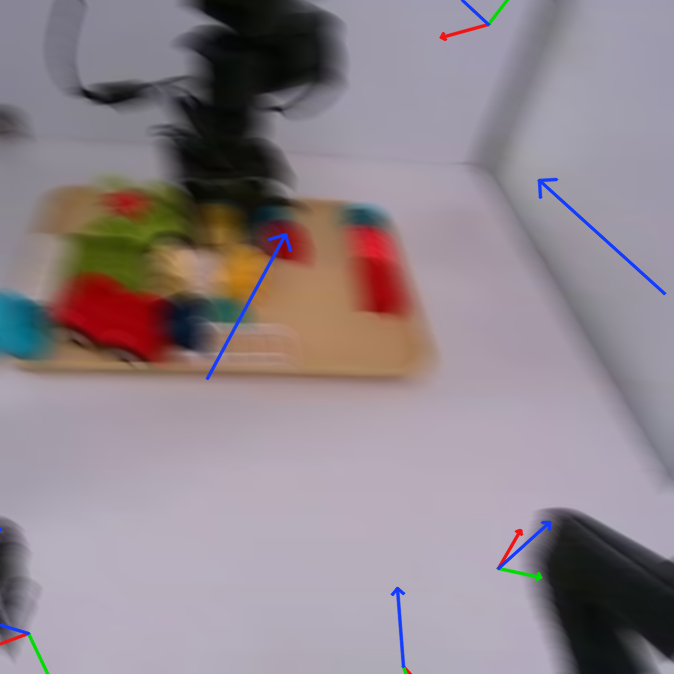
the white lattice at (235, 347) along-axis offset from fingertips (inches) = 14.2
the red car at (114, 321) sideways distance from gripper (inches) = left 5.4
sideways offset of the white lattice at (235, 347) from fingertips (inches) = left 1.5
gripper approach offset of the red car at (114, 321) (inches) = 13.7
